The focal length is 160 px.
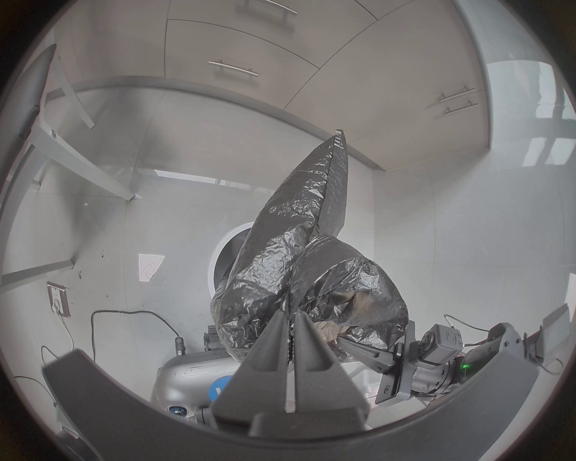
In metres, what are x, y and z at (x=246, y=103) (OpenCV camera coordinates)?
(-0.175, -0.534, 0.527)

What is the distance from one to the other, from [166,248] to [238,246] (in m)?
0.315

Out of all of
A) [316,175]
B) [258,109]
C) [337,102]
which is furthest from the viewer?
[258,109]

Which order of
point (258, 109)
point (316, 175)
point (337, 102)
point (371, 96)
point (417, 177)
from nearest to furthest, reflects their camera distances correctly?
point (316, 175)
point (371, 96)
point (337, 102)
point (258, 109)
point (417, 177)

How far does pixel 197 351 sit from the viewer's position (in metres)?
0.425

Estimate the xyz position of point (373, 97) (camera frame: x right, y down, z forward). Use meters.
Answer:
(0.296, -0.459, 0.386)

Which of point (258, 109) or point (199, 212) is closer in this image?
point (199, 212)

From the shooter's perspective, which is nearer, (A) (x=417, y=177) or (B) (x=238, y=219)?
(B) (x=238, y=219)

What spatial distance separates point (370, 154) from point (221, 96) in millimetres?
788

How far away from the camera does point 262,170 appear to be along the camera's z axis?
0.587 m

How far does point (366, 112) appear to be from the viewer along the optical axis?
0.469 m

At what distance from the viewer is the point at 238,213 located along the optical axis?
0.535 m

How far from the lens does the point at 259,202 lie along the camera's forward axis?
0.578 m

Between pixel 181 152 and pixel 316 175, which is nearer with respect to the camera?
pixel 316 175

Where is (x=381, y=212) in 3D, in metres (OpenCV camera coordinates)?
(0.625, -0.119, 0.942)

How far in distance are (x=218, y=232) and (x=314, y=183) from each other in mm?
447

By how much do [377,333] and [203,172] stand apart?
23.71 inches

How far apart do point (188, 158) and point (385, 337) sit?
0.659m

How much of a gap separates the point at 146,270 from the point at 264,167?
561 millimetres

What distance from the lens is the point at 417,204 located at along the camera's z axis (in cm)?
72.8

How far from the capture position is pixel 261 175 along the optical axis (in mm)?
584

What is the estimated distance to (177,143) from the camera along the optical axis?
42.4 cm

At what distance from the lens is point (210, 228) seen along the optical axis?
485 millimetres
